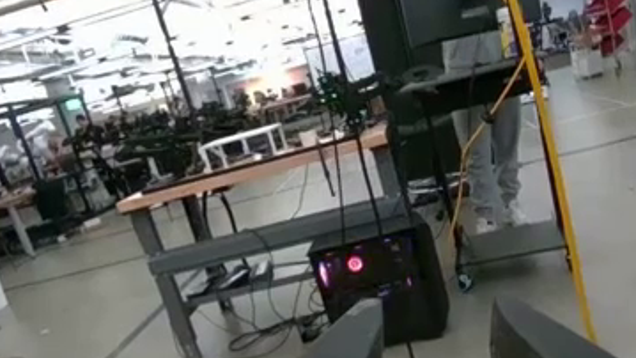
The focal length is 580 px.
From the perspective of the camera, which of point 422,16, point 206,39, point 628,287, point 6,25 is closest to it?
point 628,287

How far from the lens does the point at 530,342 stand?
0.262ft

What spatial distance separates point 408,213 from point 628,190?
5.695 feet

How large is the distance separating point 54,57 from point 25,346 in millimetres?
3222

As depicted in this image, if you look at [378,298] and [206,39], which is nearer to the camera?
[378,298]

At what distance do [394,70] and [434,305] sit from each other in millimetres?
1064

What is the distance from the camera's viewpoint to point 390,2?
98.82 inches

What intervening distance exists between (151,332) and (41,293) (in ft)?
6.382

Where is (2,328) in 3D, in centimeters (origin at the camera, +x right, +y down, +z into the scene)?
(-213.1, 102.6, 404.7)

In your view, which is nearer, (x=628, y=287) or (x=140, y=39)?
(x=628, y=287)

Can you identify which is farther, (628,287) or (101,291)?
(101,291)

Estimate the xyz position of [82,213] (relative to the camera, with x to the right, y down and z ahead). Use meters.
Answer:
(-2.547, 0.391, 6.523)

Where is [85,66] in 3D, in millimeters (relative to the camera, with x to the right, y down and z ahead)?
(-2206, -1068, 5840)

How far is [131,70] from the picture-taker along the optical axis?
586.1 centimetres

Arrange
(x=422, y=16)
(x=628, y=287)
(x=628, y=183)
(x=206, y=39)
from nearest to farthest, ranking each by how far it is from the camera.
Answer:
(x=628, y=287)
(x=422, y=16)
(x=628, y=183)
(x=206, y=39)

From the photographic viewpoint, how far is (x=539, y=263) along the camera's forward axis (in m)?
2.580

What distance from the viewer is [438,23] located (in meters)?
2.446

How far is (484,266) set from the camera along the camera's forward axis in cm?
270.5

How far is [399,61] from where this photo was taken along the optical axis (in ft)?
8.423

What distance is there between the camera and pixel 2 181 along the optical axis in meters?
5.960

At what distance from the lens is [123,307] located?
377.0 cm

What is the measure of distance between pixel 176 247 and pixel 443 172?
4.308ft

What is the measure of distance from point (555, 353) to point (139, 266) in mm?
4837
